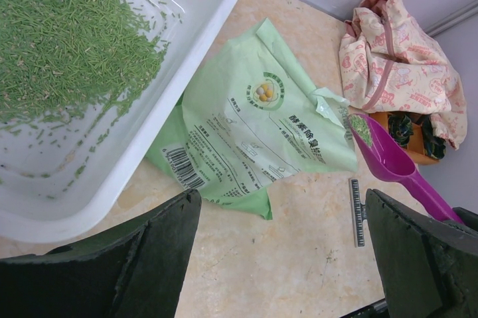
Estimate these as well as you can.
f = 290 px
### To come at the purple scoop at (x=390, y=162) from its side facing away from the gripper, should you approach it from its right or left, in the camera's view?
Right

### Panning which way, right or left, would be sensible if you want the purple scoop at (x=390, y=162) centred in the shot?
Right

